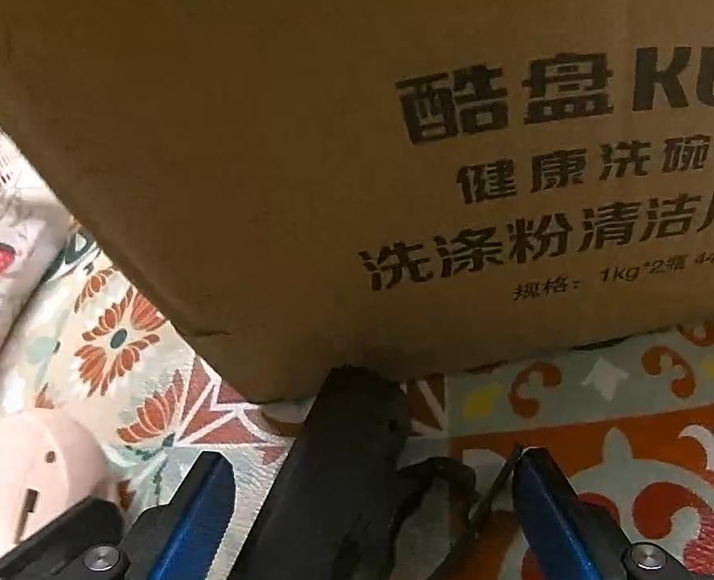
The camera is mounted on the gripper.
1. Compare the depth of pixel (x=494, y=462) and pixel (x=179, y=459). Which is farther?
pixel (x=179, y=459)
2. What depth would a depth sensor at the camera report for pixel (x=393, y=408)? (Unit: cm) No need to be exact. Number only.
12
3. Which one's nearer, pixel (x=371, y=189) or pixel (x=708, y=394)?
pixel (x=371, y=189)
4. How far would I have to move to get from pixel (x=393, y=408) to pixel (x=708, y=394) in a straight line? (Unit: cm) No need to be exact. Number only.
9
5. Pixel (x=707, y=416): more than 8 centimetres from the lens or not?
Yes.
6. Can you tell how far pixel (x=499, y=447) is from the camera? (Unit: cm) No need to be exact. Number only.
12
